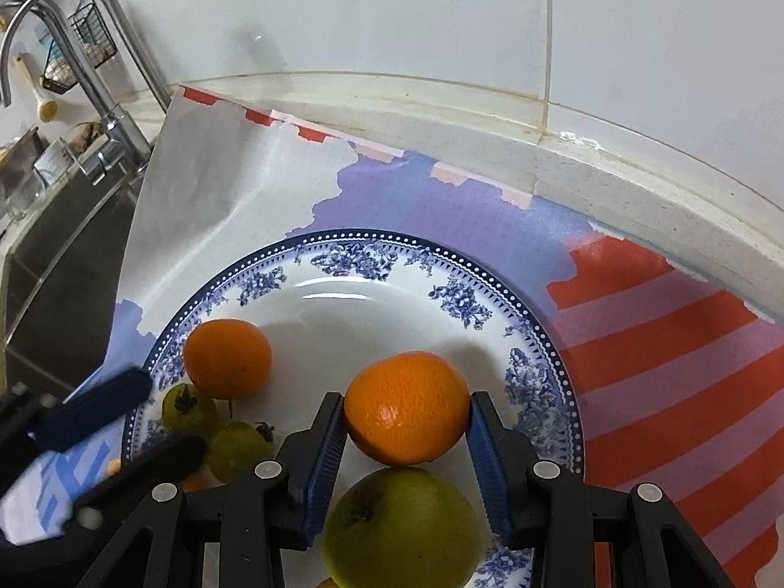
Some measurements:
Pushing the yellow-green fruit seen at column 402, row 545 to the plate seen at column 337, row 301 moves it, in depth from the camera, farther
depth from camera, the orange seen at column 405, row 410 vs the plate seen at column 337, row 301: closer
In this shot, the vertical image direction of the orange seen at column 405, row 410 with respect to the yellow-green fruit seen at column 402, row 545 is up.
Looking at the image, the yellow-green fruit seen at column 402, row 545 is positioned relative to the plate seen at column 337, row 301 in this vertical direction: down.
